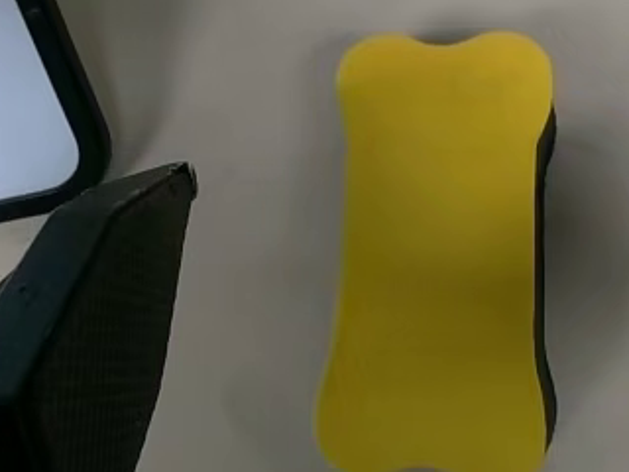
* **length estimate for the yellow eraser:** 63 mm
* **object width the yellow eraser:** 30 mm
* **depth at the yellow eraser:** 115 mm
